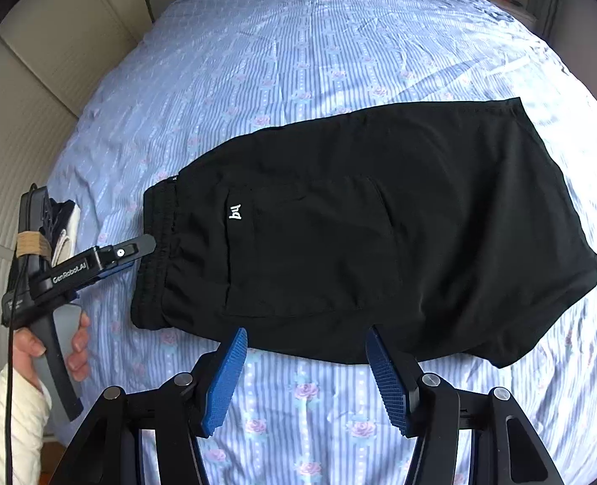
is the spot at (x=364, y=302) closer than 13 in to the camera Yes.
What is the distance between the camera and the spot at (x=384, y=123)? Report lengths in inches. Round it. 10 in.
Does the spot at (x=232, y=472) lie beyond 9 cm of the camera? Yes.
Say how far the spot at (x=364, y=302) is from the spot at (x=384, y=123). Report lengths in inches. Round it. 8 in.
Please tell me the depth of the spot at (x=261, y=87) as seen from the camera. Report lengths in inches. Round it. 14 in.
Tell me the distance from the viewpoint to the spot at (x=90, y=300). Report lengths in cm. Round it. 29 cm.
